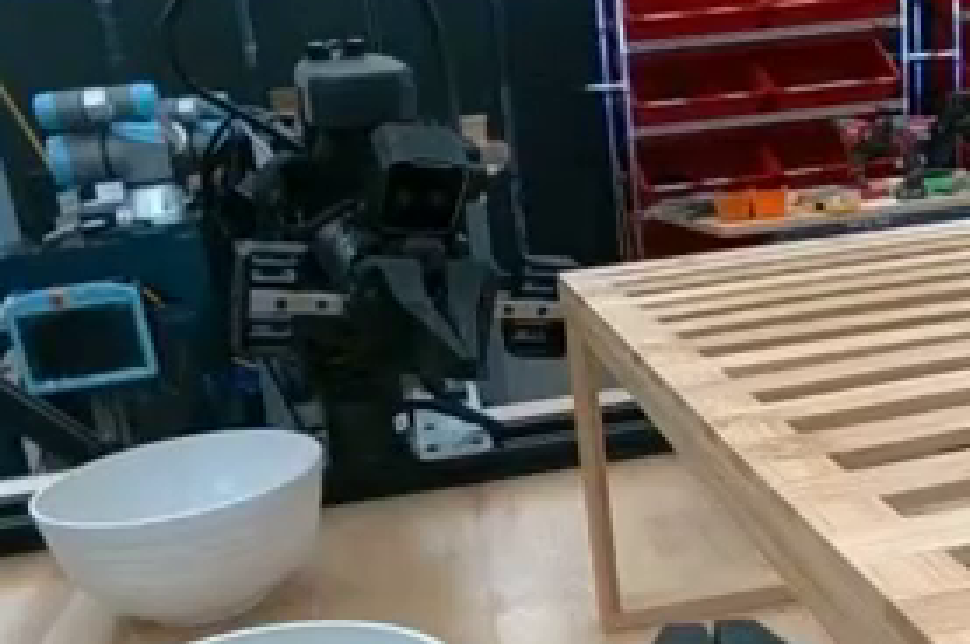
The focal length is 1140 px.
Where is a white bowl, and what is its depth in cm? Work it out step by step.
Position in the image: (180, 519)
Edges: (59, 557), (320, 505)
Size in pixels = sqrt((320 - 59)^2 + (557 - 505)^2) = 266 px
True size ≈ 12.6 cm
Distance from the camera = focal length * true size / size in pixels = 1140 * 12.6 / 266 = 54.0 cm
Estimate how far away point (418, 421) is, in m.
0.803
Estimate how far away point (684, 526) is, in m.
0.656
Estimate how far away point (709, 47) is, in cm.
355.6
